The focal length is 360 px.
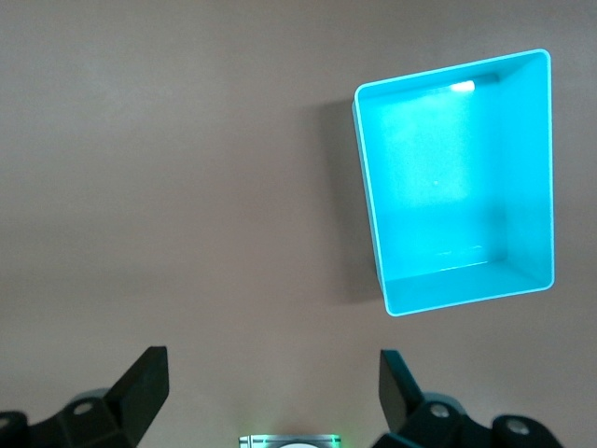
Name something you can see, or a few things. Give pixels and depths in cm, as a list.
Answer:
- bin (369, 186): 50.6 cm

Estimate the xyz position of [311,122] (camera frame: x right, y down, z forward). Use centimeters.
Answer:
(1.6, -15.8, 55.5)

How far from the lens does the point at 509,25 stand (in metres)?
0.523

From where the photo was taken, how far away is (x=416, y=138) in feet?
1.824

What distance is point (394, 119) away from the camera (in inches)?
21.65

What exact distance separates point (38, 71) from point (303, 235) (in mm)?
475

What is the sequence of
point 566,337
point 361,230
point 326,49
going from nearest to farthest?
point 326,49 → point 361,230 → point 566,337

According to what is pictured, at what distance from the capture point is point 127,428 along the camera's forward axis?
0.378 feet

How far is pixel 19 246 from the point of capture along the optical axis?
1.972 feet

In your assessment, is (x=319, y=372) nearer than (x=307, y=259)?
No

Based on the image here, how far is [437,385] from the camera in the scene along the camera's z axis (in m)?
0.655

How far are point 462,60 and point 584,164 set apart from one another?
259 mm

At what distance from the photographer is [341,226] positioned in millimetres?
591

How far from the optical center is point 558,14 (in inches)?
20.45

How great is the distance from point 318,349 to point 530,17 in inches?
24.27

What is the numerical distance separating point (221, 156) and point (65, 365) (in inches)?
18.94

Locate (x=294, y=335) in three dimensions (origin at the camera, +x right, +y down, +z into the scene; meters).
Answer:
(-0.011, 0.194, 0.635)
